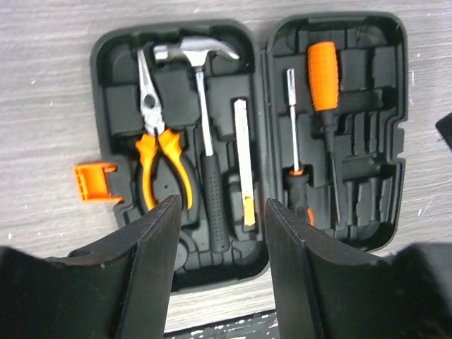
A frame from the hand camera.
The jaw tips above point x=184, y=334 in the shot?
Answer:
Yes.
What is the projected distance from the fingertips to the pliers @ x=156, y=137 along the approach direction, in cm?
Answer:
The forward distance from the fingertips along the tool axis to the pliers @ x=156, y=137 is 10.2 centimetres.
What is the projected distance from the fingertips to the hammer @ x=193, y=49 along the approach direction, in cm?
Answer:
The forward distance from the fingertips along the tool axis to the hammer @ x=193, y=49 is 15.2 centimetres.
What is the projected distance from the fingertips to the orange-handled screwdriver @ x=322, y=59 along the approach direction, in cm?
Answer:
The forward distance from the fingertips along the tool axis to the orange-handled screwdriver @ x=322, y=59 is 16.4 centimetres.
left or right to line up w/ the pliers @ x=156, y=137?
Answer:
The side of the gripper that the pliers @ x=156, y=137 is on is the left.
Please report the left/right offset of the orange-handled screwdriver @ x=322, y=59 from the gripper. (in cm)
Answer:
Lining my fingers up with the orange-handled screwdriver @ x=322, y=59 takes a sideways move of 9.2 centimetres right.
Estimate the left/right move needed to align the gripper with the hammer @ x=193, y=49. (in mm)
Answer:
Relative to the jaws, the side-to-side position of the hammer @ x=193, y=49 is 26 millimetres left.
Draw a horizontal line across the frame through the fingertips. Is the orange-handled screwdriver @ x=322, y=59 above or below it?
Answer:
In the frame, the orange-handled screwdriver @ x=322, y=59 is above the fingertips.
